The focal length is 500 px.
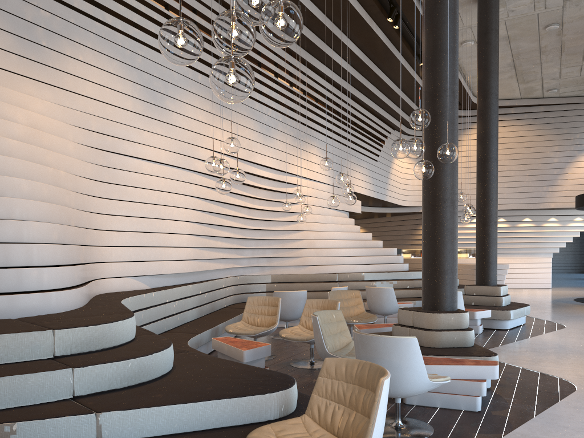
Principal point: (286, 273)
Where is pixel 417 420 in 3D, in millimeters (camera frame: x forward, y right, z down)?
(3996, 1046, 1170)

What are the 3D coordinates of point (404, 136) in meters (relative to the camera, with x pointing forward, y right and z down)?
(16.63, 3.92, -4.52)

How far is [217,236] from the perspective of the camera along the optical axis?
8.53 meters

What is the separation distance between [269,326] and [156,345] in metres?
3.32

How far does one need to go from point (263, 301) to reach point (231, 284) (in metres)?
2.73

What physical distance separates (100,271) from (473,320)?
230 inches

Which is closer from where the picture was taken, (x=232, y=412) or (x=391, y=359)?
(x=232, y=412)

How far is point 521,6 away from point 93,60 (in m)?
8.24

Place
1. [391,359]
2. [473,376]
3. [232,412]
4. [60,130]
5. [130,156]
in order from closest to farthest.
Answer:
[232,412]
[391,359]
[473,376]
[60,130]
[130,156]

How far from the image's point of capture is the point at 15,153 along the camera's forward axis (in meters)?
4.32

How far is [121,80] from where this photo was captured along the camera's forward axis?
5882 millimetres

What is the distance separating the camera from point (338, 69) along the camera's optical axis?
1119 centimetres

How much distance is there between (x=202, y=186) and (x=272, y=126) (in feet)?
7.74

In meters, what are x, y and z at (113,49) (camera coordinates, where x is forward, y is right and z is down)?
(5.77, -1.98, -2.56)

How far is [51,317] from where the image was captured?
3.48 meters

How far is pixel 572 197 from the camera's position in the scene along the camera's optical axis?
16.0 metres

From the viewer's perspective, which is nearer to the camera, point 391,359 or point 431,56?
point 391,359

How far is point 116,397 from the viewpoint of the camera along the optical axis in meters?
2.80

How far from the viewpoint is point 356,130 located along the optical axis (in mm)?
13011

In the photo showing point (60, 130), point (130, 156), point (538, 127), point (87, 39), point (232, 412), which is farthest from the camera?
point (538, 127)

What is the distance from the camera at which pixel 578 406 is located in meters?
4.33

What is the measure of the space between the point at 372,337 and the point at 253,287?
21.7 feet

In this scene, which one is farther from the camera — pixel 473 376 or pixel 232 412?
pixel 473 376
